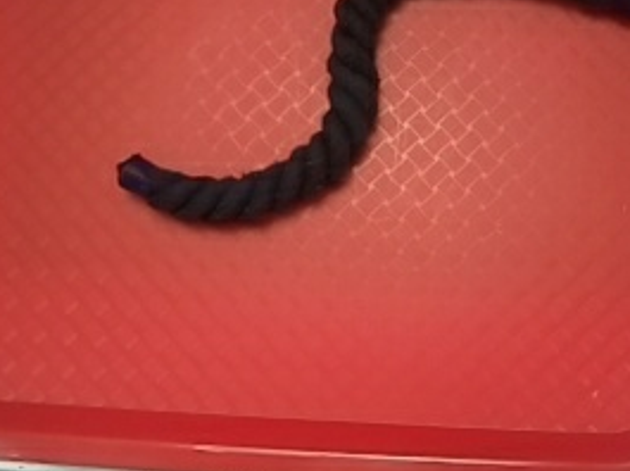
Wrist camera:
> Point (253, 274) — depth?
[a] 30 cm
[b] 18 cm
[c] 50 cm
[a]
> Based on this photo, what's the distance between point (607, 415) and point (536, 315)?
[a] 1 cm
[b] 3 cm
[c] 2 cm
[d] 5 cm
[d]
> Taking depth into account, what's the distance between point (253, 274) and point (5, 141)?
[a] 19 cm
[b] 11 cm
[b]
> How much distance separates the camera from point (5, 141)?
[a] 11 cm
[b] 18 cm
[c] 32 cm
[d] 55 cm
[c]
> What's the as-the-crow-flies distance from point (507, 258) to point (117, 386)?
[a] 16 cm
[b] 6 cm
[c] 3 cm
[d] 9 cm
[a]
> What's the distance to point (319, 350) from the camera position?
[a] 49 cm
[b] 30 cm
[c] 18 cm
[b]
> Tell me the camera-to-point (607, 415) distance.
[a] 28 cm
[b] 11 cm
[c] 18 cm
[a]
